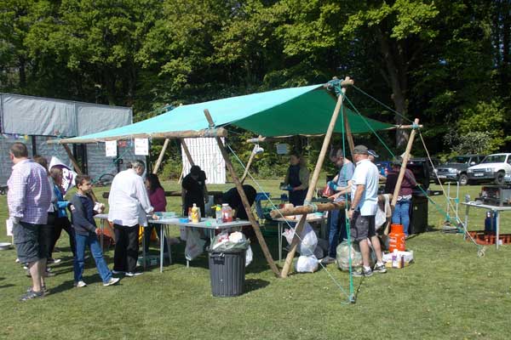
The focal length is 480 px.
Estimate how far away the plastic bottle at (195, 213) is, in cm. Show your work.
Opposite edges: (194, 203), (195, 222)
Physical size ≈ 27.8 cm
Size in the image = √((195 - 194)² + (222 - 203)²) = 19 px
Depth = focal length × physical size / size in the image = 480 × 27.8 / 19 = 702.3 cm
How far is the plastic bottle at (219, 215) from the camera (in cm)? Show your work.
Opposite edges: (218, 204), (219, 223)
Physical size ≈ 25.7 cm
Size in the image = √((219 - 218)² + (223 - 204)²) = 19 px
Depth = focal length × physical size / size in the image = 480 × 25.7 / 19 = 649.3 cm
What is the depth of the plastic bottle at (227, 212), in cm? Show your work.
Opposite edges: (226, 203), (227, 222)
Physical size ≈ 26.4 cm
Size in the image = √((227 - 226)² + (222 - 203)²) = 19 px
Depth = focal length × physical size / size in the image = 480 × 26.4 / 19 = 666.9 cm
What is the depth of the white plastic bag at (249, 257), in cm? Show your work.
Opposite edges: (249, 245), (248, 265)
Physical size ≈ 27.4 cm
Size in the image = √((249 - 248)² + (265 - 245)²) = 20 px
Depth = focal length × physical size / size in the image = 480 × 27.4 / 20 = 657.6 cm
